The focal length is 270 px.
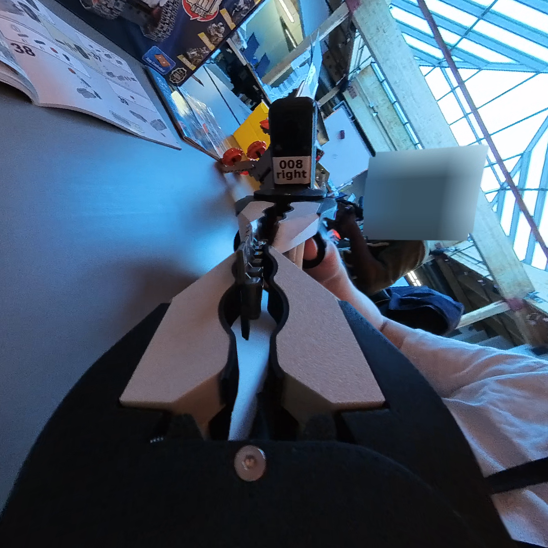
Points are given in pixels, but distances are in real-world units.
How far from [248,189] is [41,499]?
0.534 meters

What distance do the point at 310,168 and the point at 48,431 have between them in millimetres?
284

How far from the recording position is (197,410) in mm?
67

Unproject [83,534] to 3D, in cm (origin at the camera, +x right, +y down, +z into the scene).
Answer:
(-3.0, 4.1, 4.0)

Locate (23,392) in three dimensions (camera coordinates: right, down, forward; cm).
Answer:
(-9.8, 4.6, 9.8)

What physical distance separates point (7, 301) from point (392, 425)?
5.84 inches

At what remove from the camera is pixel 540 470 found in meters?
0.256

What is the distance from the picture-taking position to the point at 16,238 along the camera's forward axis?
12.2 cm

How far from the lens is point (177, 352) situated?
0.075 m

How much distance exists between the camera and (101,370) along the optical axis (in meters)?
0.069

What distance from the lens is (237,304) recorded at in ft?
0.358

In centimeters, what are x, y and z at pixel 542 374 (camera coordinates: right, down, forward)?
(31.4, 11.8, 34.0)

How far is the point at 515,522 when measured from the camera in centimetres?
23.7

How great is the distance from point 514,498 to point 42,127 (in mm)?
474

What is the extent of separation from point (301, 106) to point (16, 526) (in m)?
0.289

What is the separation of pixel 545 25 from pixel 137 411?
302.31 inches

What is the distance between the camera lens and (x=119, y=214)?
0.191 metres

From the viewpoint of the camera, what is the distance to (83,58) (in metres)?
0.244
